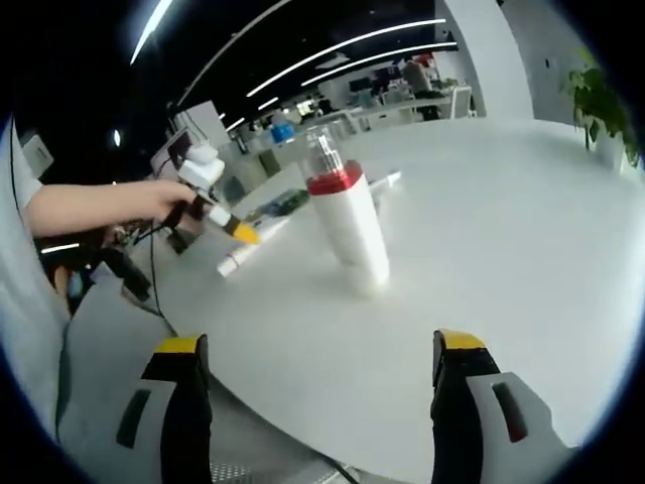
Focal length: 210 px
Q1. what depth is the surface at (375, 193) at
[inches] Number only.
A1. 16

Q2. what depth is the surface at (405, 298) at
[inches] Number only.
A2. 8

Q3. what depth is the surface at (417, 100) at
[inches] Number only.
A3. 90

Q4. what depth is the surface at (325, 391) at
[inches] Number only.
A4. 6

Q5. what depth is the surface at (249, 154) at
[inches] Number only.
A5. 143

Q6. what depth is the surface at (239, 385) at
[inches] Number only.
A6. 7

